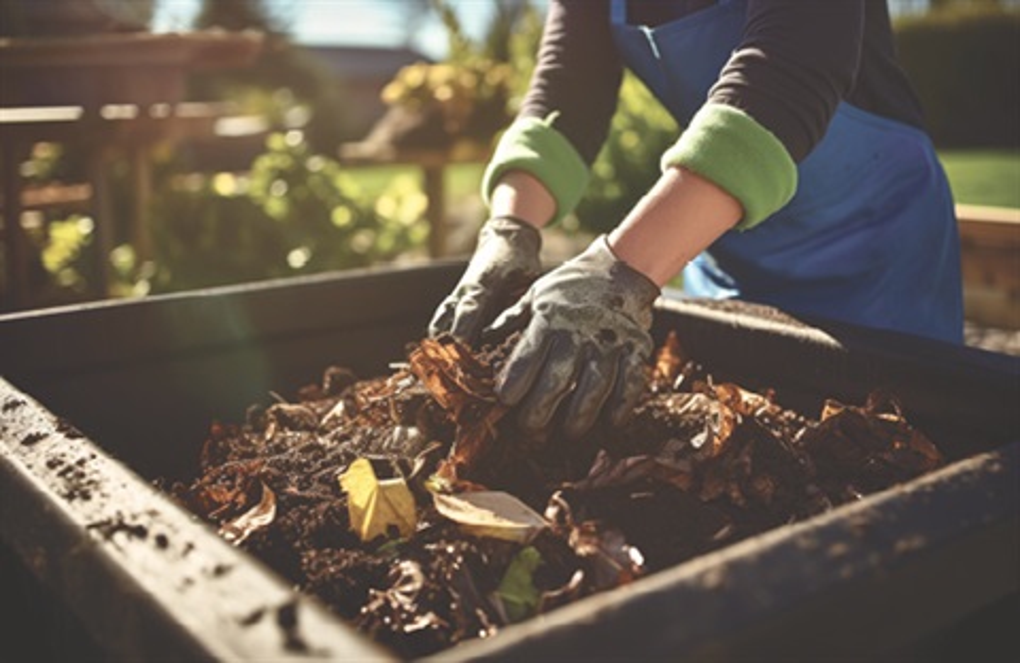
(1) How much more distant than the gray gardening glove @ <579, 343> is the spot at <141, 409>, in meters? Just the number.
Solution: 0.30
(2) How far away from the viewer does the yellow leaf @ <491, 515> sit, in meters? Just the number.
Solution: 1.32
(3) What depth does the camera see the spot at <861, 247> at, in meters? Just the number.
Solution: 1.94
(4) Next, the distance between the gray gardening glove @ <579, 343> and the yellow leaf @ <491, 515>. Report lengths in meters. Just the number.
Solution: 0.20
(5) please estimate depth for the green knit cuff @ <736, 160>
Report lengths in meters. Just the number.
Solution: 1.48
